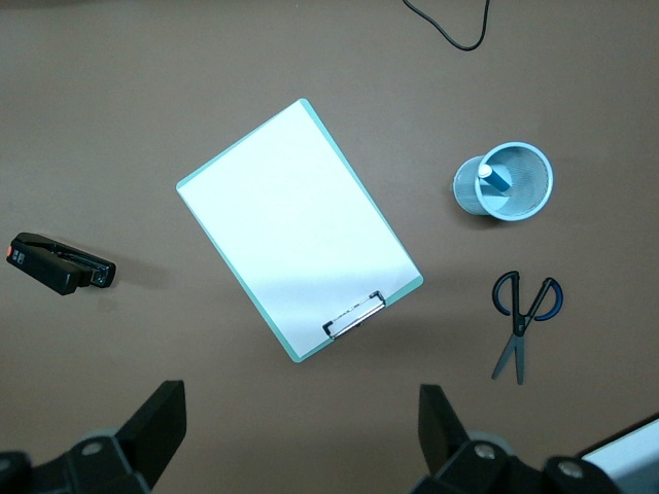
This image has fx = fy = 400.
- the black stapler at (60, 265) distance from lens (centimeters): 49.6
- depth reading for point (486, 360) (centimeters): 56.8
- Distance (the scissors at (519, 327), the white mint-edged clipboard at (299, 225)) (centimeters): 34.1
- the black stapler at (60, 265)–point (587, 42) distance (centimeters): 74.8
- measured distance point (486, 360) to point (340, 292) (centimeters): 23.2
